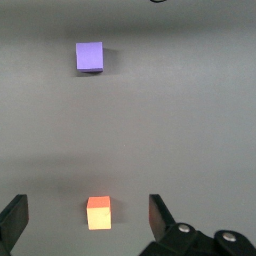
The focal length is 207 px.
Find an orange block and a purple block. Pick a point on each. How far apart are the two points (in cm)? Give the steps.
Orange block: at (100, 213), depth ≈ 55.1 cm
Purple block: at (89, 56), depth ≈ 48.7 cm
Difference across the image ≈ 39.8 cm
Depth difference = 55.1 - 48.7 = 6.4 cm
Distance = √(difference across the image² + depth difference²) = √(39.8² + 6.4²) = 40.3 cm
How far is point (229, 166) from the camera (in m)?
0.56
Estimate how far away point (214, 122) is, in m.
0.55
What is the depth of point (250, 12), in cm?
50.3
